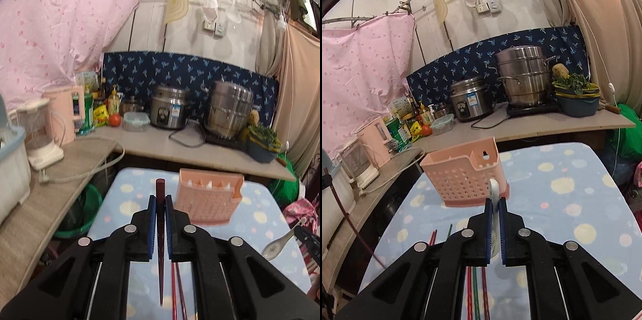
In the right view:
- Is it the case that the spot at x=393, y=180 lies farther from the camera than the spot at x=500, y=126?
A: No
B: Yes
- A
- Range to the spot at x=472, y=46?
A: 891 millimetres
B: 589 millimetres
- A
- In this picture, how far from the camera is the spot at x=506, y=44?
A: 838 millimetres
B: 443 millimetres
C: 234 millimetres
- A
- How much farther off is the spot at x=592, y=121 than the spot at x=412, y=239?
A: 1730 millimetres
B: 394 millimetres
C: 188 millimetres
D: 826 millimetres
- C
